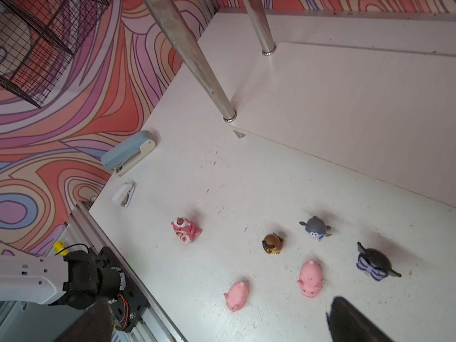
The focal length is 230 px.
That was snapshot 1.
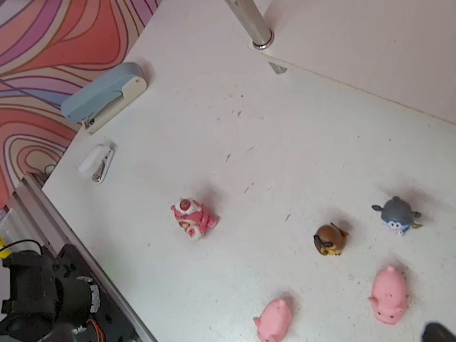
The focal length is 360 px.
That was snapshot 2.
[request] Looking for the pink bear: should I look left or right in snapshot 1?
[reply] Right
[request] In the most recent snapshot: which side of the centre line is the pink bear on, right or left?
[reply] Right
